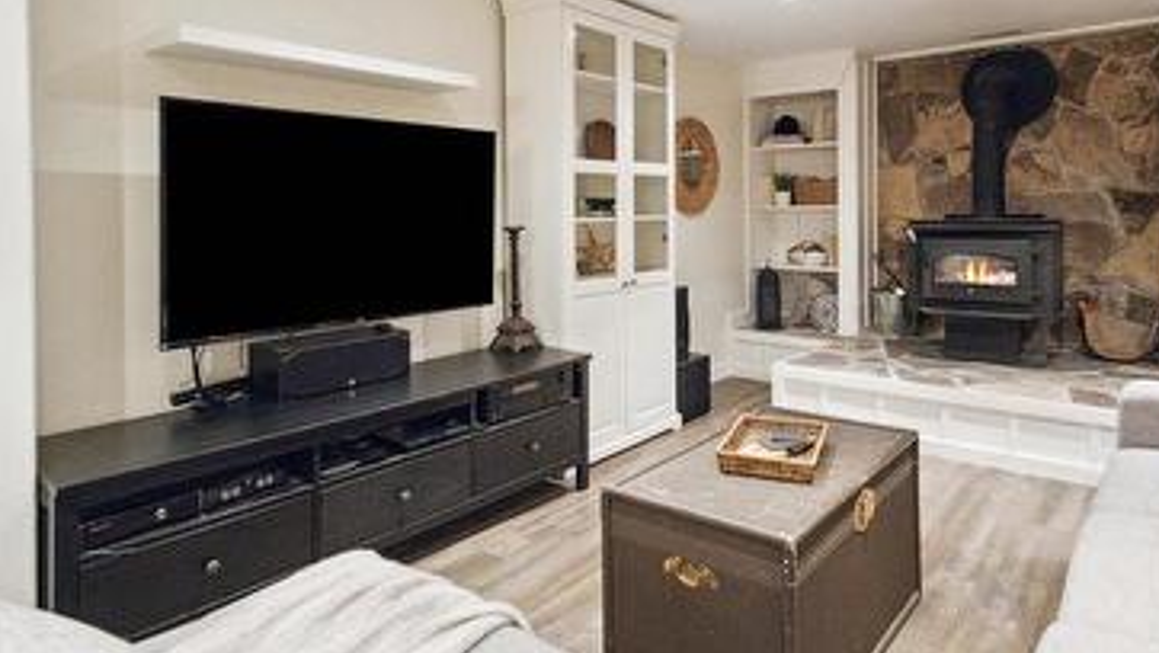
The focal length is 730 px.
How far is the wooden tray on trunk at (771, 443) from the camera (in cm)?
193.0
